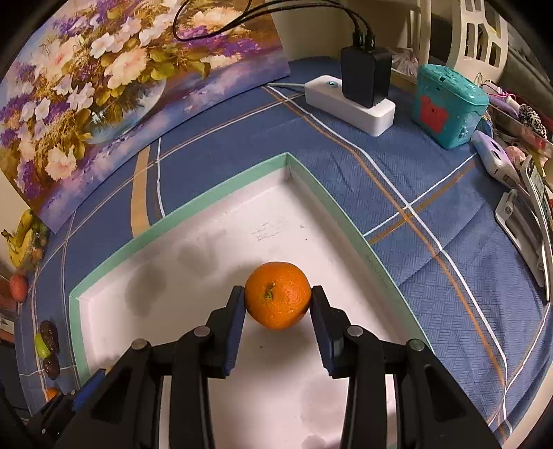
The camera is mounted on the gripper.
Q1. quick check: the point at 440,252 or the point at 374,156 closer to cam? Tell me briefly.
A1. The point at 440,252.

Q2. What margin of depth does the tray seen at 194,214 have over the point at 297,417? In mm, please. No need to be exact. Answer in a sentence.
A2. That's about 68 millimetres.

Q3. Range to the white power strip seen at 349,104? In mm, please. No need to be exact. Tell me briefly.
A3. Estimated at 194 millimetres.

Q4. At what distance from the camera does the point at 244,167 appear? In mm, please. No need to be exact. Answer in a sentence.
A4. I'd estimate 206 millimetres.

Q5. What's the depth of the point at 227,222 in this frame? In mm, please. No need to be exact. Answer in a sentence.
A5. The point at 227,222 sits about 182 millimetres away.

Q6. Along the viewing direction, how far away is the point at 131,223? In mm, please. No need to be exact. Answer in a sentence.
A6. I'd say 205 millimetres.

